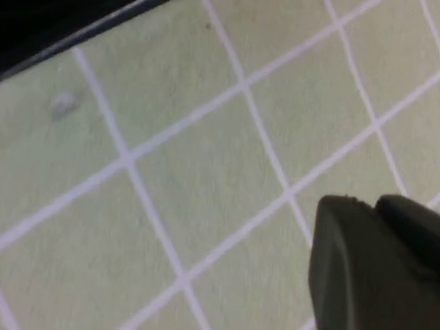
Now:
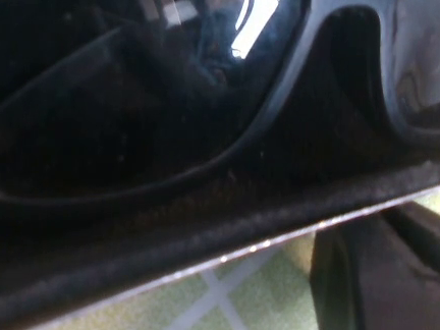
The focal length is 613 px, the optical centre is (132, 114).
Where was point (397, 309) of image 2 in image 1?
on the gripper
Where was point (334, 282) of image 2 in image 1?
on the gripper
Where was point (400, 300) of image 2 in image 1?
on the gripper
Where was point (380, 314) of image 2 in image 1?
on the gripper
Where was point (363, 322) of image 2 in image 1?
on the gripper
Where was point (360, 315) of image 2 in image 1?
on the gripper
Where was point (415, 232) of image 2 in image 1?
on the gripper
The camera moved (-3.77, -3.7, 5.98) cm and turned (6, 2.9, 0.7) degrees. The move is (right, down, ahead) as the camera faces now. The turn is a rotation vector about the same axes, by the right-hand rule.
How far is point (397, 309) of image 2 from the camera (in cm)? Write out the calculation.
Match in image 1: it moves with the camera, so can't triangulate
Estimated depth ≈ 7.5 cm
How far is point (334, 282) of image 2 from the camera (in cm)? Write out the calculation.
Match in image 1: it moves with the camera, so can't triangulate
Estimated depth ≈ 9.9 cm
